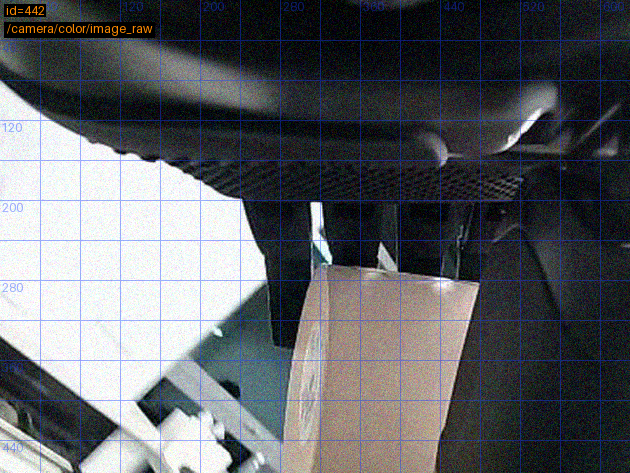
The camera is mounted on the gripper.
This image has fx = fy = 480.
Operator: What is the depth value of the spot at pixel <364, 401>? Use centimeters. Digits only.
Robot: 11.9
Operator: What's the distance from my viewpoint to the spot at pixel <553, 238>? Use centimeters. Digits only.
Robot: 5.6
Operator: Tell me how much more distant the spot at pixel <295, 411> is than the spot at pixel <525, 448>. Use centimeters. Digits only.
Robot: 8.9
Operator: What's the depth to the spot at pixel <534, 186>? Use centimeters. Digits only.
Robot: 6.2
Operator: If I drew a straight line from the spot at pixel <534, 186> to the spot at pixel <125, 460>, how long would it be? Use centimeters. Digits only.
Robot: 165.7
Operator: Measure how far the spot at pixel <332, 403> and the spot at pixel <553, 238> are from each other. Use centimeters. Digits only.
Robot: 8.0
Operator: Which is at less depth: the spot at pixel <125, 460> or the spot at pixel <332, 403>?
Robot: spot at pixel <332, 403>
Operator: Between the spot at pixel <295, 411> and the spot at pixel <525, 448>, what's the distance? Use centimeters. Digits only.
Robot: 9.9
